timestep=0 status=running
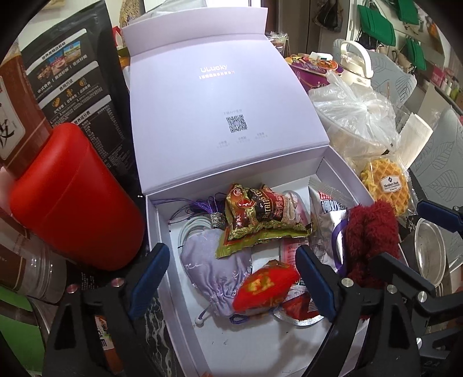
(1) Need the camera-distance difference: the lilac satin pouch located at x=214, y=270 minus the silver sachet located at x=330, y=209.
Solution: About -2.1 centimetres
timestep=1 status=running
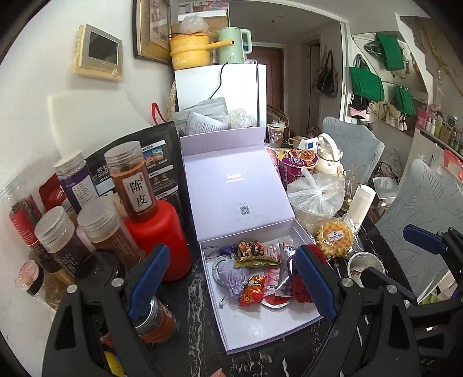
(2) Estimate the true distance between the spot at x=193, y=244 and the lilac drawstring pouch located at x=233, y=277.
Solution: About 15.8 centimetres
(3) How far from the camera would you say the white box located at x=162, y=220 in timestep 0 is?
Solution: About 18.2 centimetres
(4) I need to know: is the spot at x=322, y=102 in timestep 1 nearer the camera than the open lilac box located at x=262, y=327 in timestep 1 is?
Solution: No
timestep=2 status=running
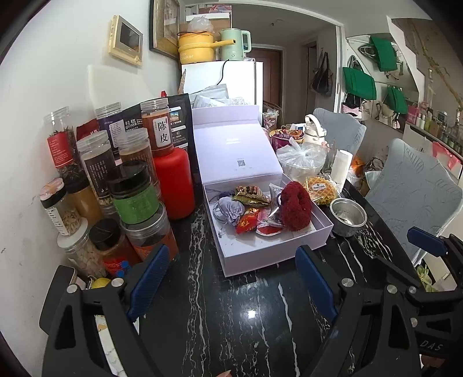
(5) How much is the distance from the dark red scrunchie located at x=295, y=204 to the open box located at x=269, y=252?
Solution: About 10.4 centimetres
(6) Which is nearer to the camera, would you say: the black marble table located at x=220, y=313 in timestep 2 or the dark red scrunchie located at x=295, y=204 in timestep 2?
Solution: The black marble table
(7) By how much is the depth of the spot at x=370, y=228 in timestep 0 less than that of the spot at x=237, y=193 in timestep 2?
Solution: 31.1 centimetres
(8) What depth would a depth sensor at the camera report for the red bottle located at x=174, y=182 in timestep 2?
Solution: About 35.4 centimetres
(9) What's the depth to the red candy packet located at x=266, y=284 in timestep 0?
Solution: About 11.5 centimetres
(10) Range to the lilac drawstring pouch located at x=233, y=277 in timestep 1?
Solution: About 28.5 centimetres
